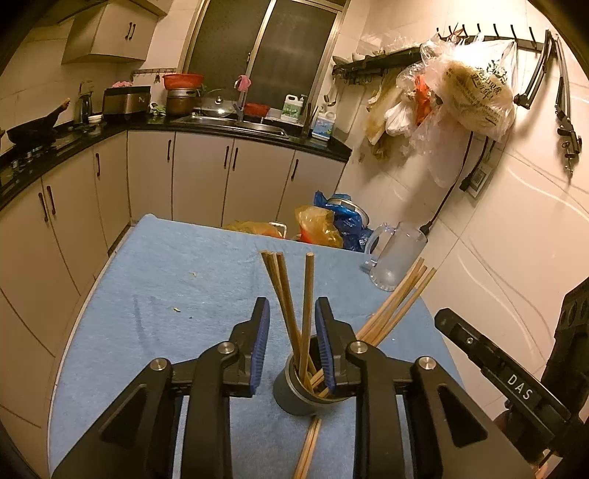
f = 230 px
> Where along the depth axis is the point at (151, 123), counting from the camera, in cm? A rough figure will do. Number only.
102
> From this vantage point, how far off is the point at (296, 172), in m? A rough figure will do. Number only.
1.35
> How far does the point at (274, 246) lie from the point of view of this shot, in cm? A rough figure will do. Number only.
51
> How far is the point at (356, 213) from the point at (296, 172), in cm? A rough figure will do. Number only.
59
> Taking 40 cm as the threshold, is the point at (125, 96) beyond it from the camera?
yep
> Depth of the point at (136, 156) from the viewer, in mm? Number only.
1100
